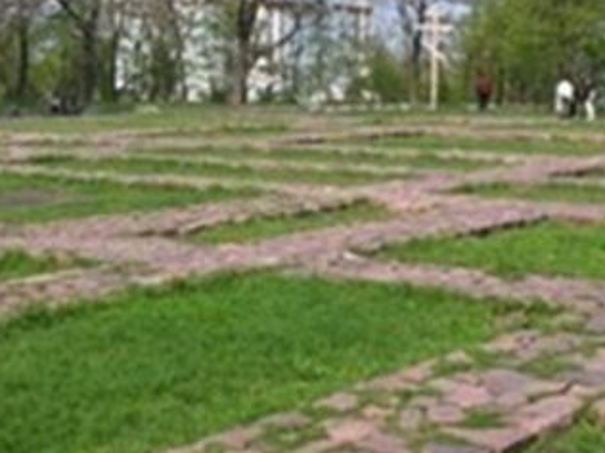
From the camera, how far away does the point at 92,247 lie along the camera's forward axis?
8.91 m

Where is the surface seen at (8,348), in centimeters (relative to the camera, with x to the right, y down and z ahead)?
(-127, 53, 593)

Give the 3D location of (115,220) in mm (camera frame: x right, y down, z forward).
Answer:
(-1412, -42, 10399)

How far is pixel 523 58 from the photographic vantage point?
43186mm

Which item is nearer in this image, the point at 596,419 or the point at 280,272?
the point at 596,419

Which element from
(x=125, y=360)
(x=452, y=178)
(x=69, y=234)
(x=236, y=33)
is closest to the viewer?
(x=125, y=360)

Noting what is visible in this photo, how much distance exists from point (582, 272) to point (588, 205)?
3.80 m

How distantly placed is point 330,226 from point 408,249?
131 centimetres

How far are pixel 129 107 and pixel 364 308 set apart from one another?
121ft

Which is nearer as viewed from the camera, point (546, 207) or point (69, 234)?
point (69, 234)

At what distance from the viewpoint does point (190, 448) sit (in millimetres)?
4431

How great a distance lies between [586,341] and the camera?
6132 millimetres

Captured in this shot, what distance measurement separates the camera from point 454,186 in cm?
1334

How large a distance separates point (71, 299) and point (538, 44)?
36.1 metres

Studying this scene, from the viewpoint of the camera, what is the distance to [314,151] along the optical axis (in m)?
18.8

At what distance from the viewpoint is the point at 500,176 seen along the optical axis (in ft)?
48.2

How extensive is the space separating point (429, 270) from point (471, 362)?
2.47m

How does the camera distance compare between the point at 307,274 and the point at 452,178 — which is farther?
the point at 452,178

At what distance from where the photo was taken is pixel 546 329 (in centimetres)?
643

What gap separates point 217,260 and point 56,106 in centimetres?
3618

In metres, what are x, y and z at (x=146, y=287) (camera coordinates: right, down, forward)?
(-0.83, 0.33, 7.36)

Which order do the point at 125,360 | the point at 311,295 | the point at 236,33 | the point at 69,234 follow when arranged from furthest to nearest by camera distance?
the point at 236,33 → the point at 69,234 → the point at 311,295 → the point at 125,360

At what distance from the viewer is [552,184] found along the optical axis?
46.5 ft
